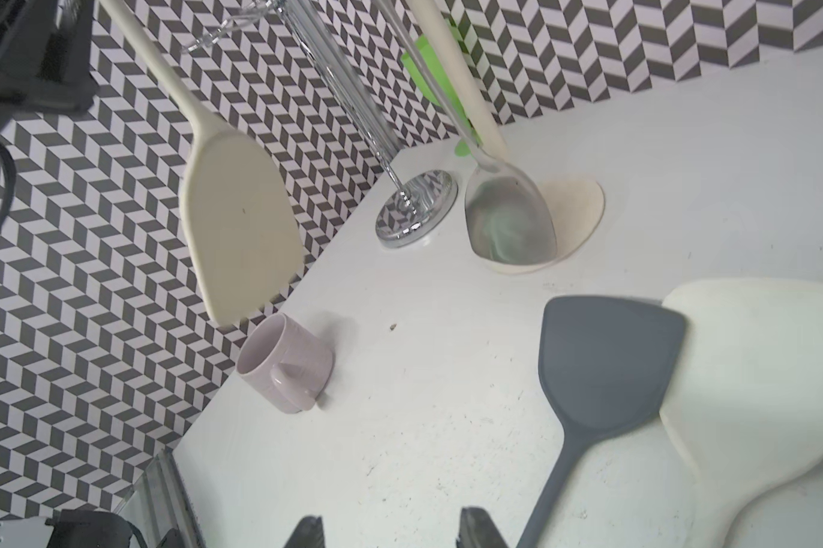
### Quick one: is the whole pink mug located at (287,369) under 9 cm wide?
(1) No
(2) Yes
(1)

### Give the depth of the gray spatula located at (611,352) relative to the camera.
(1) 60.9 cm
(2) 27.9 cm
(2)

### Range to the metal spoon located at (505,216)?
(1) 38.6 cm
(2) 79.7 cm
(1)

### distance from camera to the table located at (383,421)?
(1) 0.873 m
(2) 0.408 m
(2)

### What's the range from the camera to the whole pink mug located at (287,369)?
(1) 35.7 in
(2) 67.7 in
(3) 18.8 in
(3)

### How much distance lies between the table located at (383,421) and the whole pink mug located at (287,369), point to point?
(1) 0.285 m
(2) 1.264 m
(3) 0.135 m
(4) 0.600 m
(3)

